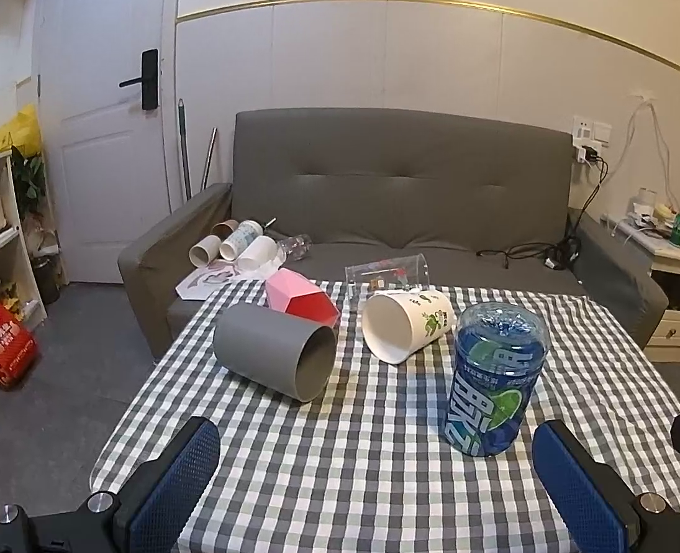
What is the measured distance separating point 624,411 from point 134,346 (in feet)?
4.83

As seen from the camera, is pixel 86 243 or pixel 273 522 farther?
pixel 86 243

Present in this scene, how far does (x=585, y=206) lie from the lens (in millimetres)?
1153

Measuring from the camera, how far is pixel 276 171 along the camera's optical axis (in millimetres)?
1267

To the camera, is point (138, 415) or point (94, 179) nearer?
point (138, 415)

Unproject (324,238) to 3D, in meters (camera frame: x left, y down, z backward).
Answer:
(0.053, -0.129, -1.289)

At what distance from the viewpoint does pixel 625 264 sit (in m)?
0.83

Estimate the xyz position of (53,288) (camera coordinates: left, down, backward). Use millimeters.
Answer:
(1540, 20, -1626)

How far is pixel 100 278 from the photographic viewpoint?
172.8 centimetres

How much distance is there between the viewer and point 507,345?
0.23m

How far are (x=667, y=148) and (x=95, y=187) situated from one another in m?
2.52

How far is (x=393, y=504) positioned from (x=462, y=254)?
3.431 ft

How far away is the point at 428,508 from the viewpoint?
0.23 metres

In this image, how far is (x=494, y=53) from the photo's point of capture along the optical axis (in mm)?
1096

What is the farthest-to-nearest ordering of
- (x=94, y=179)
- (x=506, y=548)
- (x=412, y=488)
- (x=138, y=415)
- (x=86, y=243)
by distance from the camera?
(x=86, y=243)
(x=94, y=179)
(x=138, y=415)
(x=412, y=488)
(x=506, y=548)

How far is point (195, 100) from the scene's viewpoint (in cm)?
131.0

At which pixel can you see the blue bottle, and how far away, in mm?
(492, 382), 237 mm

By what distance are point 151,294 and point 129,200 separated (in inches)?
33.99
